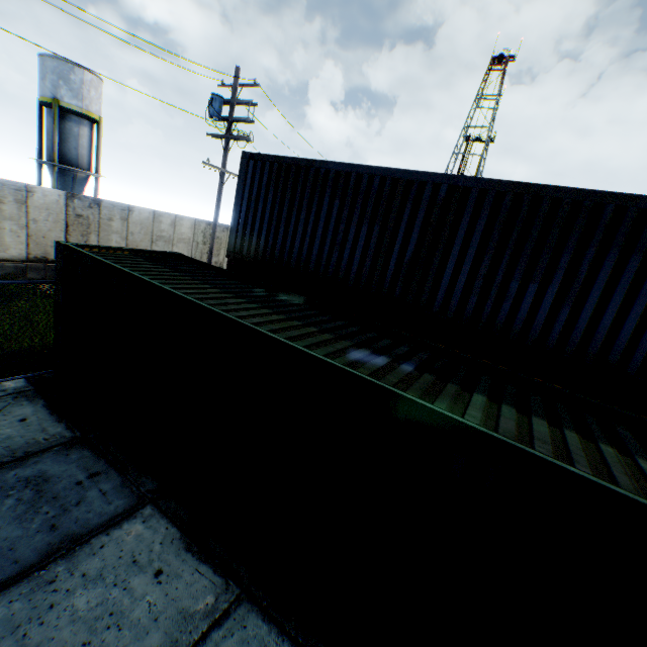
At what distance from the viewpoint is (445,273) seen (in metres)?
6.70

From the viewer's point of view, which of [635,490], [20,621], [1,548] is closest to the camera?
[635,490]

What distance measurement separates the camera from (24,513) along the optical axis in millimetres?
4180

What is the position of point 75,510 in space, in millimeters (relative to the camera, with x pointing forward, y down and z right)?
(4371, 2520, -3353)

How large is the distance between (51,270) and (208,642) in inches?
602

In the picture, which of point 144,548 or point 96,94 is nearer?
point 144,548

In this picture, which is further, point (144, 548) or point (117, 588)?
point (144, 548)

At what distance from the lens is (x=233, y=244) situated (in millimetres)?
9594

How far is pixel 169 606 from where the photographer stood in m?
3.58

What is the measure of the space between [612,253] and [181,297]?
684 centimetres

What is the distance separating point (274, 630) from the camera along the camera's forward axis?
359 cm

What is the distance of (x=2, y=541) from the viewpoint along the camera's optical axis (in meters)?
3.81

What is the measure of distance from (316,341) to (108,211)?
14928 millimetres

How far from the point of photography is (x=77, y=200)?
1343cm

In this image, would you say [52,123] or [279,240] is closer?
[279,240]

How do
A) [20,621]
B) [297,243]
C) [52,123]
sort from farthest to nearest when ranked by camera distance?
[52,123]
[297,243]
[20,621]

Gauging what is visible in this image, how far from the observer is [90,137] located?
90.9ft

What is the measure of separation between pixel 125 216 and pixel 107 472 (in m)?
13.8

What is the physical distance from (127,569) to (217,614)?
1204 millimetres

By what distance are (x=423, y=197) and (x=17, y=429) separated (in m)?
8.60

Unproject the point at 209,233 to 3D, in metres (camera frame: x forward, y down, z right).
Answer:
(19.36, -5.41, -6.81)

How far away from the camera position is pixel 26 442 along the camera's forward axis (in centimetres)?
526

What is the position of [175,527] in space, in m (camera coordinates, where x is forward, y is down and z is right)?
(4.46, 2.81, -2.04)
